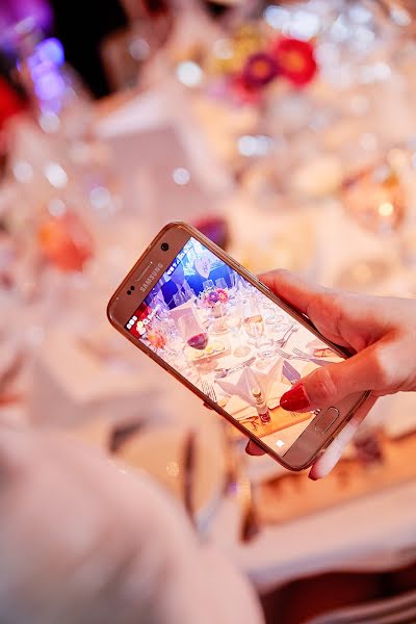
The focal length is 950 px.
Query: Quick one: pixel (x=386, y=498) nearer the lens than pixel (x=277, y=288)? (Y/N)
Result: N
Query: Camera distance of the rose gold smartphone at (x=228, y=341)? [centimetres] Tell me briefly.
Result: Its depth is about 50 centimetres.
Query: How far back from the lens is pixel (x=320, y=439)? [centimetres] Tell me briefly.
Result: Depth: 51 centimetres.
